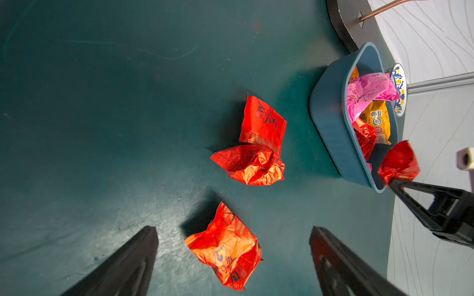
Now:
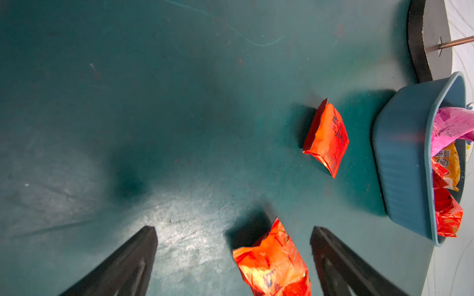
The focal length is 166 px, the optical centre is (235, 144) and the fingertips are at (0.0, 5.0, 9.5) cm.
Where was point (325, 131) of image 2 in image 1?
[252, 121]
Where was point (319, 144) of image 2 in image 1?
[248, 133]
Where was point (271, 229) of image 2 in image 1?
[217, 213]
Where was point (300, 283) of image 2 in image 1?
[251, 252]
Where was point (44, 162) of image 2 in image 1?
out of view
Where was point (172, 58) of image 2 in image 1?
[87, 90]
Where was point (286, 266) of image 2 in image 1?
[233, 240]
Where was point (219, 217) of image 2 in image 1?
[168, 215]
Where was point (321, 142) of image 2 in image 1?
[250, 131]
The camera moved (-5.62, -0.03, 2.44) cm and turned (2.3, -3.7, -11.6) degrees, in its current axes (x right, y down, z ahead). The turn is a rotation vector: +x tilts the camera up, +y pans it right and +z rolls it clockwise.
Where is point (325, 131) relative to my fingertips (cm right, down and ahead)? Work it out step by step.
Match in image 1: (252, 121)
Lens distortion: small
Corrected for the turn = (252, 121) rotated by (-2.3, 3.7, 11.6) degrees = (266, 133)
Shift in x = 266 - 325 = -59 px
Pixels from centre = 266 - 235 = 31 px
Depth = (focal length * move right - pixels from centre * move ahead) / shift = (166 * (-5.62) - 31 * 2.44) / (-59) = (-932.92 - 75.64) / (-59) = -1008.56 / (-59) = 17.1 cm
Right of the camera = (x - centre x) * depth / focal length = (325 - 235) * 17.1 / 166 = 9.3 cm
Down from the camera = (y - centre y) * depth / focal length = (131 - 144) * 17.1 / 166 = -1.3 cm
From the fingertips = (right, down, depth) - fingertips = (9.3, -1.3, 17.1) - (0.0, 5.0, 9.5) = (9.3, -6.3, 7.6) cm
Between the fingers? no
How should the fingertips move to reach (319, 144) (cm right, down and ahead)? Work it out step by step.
Match in image 1: (248, 133)
Lens distortion: small
Corrected for the turn = (248, 133) rotated by (-2.3, 3.7, 11.6) degrees = (260, 144)
Shift in x = 260 - 319 = -59 px
Pixels from centre = 260 - 235 = 25 px
Depth = (focal length * move right - pixels from centre * move ahead) / shift = (166 * (-5.62) - 25 * 2.44) / (-59) = (-932.92 - 61) / (-59) = -993.92 / (-59) = 16.8 cm
Right of the camera = (x - centre x) * depth / focal length = (319 - 235) * 16.8 / 166 = 8.5 cm
Down from the camera = (y - centre y) * depth / focal length = (144 - 144) * 16.8 / 166 = 0.0 cm
From the fingertips = (right, down, depth) - fingertips = (8.5, 0.0, 16.8) - (0.0, 5.0, 9.5) = (8.5, -5.0, 7.3) cm
Between the fingers? no
